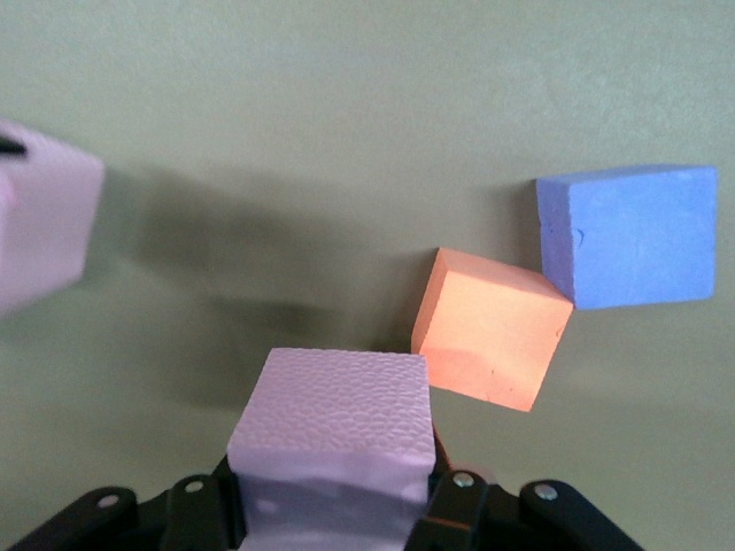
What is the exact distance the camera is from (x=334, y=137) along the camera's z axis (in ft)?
0.822

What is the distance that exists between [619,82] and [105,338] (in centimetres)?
34.7

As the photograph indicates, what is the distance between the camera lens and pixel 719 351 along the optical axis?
261 mm

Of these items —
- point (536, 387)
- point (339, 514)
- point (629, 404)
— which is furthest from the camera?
point (629, 404)

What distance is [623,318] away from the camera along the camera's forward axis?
26.1 cm

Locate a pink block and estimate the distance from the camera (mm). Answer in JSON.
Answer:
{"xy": [333, 442], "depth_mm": 118}

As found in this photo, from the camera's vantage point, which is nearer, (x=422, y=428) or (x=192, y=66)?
(x=422, y=428)

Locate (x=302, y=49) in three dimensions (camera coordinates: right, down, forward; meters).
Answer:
(-0.037, -0.124, 0.240)

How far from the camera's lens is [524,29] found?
227mm

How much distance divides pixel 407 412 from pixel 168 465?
0.863 feet

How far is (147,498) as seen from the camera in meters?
0.329

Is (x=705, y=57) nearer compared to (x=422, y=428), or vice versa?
(x=422, y=428)

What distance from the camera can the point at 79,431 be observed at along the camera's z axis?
320mm

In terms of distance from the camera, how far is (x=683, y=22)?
0.220 m

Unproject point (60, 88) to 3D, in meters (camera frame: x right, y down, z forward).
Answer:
(-0.182, -0.110, 0.258)

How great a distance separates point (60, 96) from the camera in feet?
0.850

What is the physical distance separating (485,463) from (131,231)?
0.273 metres
